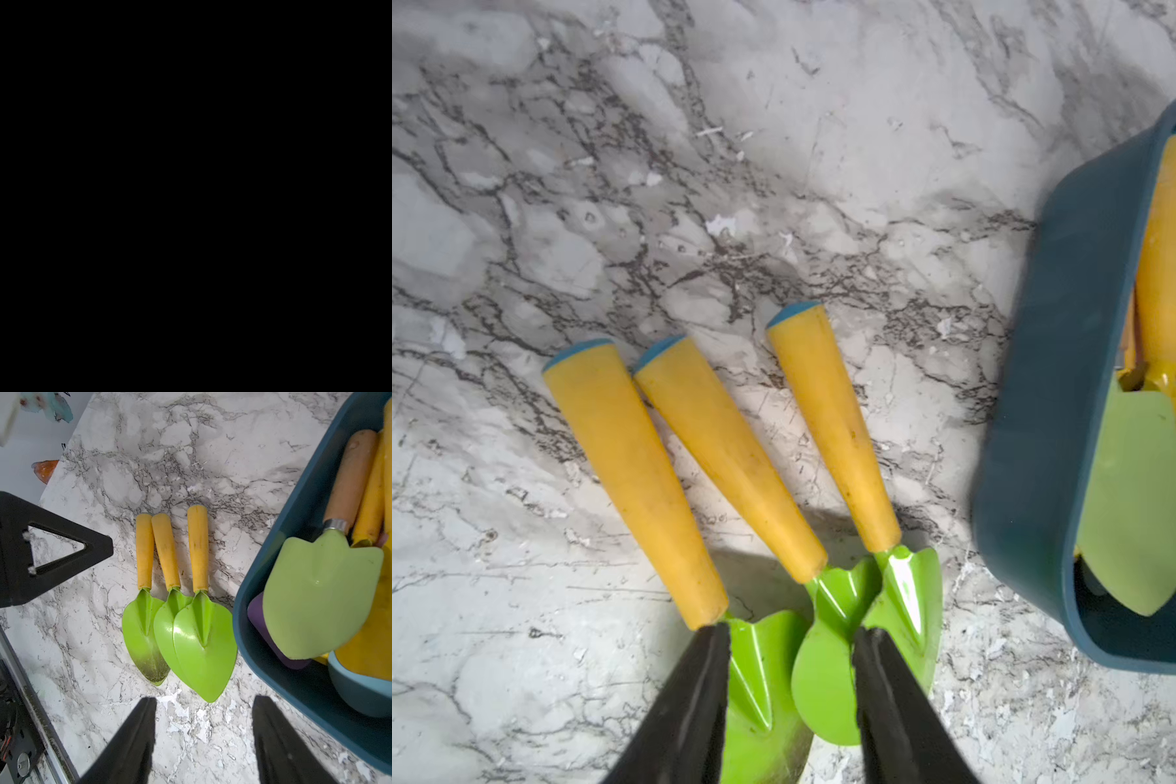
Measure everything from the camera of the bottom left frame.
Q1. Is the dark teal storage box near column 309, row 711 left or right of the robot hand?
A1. right

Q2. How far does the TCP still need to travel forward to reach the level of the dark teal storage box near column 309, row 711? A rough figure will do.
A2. approx. 3 centimeters

